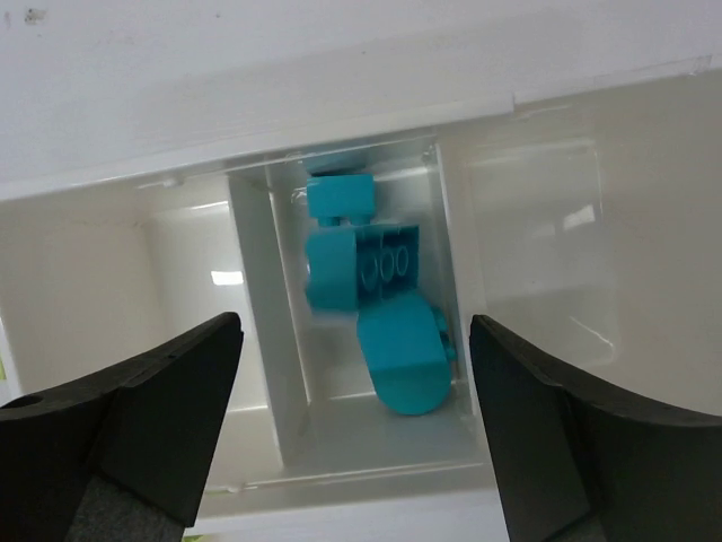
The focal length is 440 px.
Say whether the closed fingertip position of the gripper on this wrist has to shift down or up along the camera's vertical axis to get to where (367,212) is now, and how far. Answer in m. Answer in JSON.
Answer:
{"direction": "up", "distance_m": 0.045}

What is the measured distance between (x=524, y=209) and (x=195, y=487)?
19.7 cm

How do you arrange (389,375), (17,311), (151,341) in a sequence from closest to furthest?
(17,311), (389,375), (151,341)

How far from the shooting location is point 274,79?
0.24m

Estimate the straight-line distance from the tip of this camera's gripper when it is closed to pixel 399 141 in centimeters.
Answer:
6.9

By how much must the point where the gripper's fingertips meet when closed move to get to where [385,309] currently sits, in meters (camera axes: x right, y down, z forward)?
(0.013, 0.001, 0.065)

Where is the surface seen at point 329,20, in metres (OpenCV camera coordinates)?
(-0.022, -0.131, 0.233)

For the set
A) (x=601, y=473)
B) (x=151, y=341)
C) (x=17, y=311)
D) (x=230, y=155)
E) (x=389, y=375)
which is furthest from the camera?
(x=151, y=341)

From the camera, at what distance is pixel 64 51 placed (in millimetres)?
242

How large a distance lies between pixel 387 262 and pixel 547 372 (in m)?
0.12

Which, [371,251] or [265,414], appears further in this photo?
[265,414]

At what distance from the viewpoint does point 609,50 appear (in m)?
0.23

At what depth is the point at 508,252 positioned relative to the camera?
0.24 m

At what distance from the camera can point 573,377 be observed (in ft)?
0.30

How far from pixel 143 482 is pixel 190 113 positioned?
208 mm

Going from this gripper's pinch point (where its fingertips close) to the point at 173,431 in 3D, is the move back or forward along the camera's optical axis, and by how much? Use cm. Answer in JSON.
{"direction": "back", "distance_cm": 4.9}

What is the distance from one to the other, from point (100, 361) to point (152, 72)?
6.13 inches

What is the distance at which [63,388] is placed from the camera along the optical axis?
84mm

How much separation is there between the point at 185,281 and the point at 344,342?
0.10 metres

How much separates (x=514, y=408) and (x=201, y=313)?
0.20 m

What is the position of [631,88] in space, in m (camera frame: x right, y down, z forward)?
(0.084, -0.058, 0.142)

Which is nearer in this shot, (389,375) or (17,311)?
(17,311)

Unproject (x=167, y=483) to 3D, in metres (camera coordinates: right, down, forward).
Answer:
(-0.045, 0.048, 0.098)

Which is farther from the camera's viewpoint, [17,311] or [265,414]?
[265,414]

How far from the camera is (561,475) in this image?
78 mm

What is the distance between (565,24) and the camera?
22.6 cm

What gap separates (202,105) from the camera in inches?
9.52
